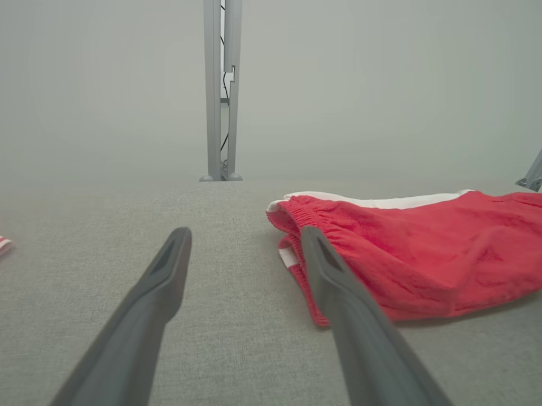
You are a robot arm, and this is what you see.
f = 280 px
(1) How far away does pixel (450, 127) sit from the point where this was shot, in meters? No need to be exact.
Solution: Pixel (450, 127) sits about 0.81 meters away.
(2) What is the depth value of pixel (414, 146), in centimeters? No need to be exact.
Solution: The camera is 82 centimeters from pixel (414, 146).
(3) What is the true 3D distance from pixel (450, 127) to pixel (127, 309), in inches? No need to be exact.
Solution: I get 37 inches.
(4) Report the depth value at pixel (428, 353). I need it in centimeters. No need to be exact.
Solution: It's about 20 centimeters away.
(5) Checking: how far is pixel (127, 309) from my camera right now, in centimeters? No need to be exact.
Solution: 6 centimeters from the camera.
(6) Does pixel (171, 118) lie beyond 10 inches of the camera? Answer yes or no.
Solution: Yes.
